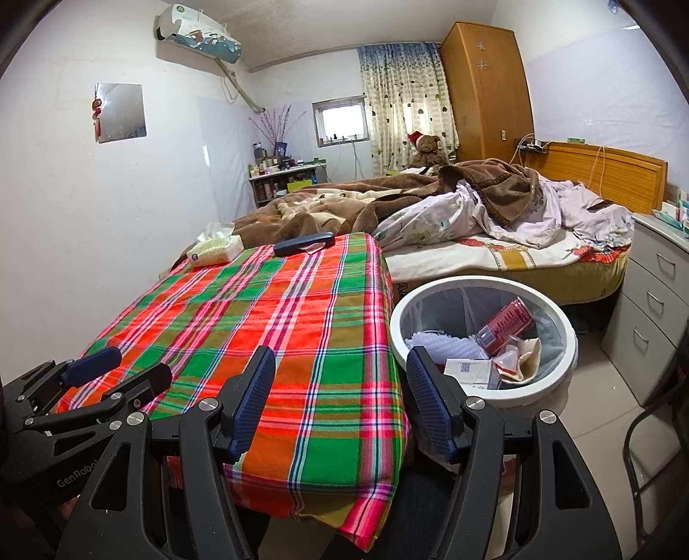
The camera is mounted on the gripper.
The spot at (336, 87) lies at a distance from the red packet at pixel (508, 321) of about 9.6 ft.
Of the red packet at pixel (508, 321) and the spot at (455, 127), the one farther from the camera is the spot at (455, 127).
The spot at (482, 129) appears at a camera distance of 5.2 ft.
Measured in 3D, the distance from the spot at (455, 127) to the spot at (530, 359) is 8.9 ft.
